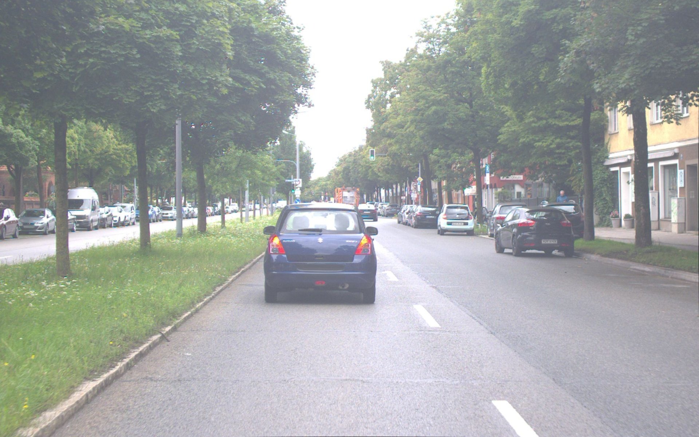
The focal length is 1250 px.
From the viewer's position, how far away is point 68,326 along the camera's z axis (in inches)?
494

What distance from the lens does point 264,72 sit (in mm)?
27362

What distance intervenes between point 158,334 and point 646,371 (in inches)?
191

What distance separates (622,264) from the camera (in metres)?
30.0

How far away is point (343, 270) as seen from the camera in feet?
57.7

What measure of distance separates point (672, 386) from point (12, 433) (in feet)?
18.4

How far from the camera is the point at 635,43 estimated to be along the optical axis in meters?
25.6

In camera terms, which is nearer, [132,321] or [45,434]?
[45,434]

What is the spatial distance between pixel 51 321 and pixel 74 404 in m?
4.32

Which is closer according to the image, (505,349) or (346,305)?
(505,349)

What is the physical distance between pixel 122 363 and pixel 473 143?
57.6 meters

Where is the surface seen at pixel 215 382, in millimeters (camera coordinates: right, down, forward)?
(-1117, 1419, 10558)

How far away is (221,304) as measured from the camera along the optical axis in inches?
703

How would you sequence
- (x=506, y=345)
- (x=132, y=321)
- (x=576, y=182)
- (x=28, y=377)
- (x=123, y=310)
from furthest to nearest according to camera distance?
1. (x=576, y=182)
2. (x=123, y=310)
3. (x=506, y=345)
4. (x=132, y=321)
5. (x=28, y=377)

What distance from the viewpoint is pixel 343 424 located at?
852cm

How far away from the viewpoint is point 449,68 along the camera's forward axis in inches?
2648

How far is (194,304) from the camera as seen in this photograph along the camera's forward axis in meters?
14.8

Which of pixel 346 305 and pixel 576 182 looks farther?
pixel 576 182

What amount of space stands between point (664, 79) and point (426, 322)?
1188cm

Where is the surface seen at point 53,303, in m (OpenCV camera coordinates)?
(-3.61, 1.09, 15.30)

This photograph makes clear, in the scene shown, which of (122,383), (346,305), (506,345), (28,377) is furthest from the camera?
(346,305)

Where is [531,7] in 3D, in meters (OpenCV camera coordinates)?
(4.55, -5.06, 30.82)

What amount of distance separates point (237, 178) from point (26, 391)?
4160cm
